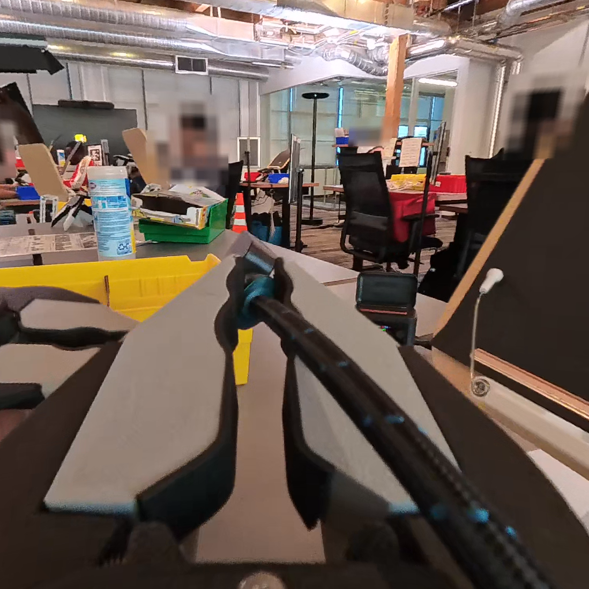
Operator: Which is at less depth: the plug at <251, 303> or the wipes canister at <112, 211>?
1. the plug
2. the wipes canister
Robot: 1
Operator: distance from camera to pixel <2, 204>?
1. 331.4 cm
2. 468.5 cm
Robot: 1
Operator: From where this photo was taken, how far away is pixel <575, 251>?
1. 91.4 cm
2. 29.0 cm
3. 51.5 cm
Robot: 2
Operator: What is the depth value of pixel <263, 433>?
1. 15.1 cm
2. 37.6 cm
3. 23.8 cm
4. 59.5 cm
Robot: 2
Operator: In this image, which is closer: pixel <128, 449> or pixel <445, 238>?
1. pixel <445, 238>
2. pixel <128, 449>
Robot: 2
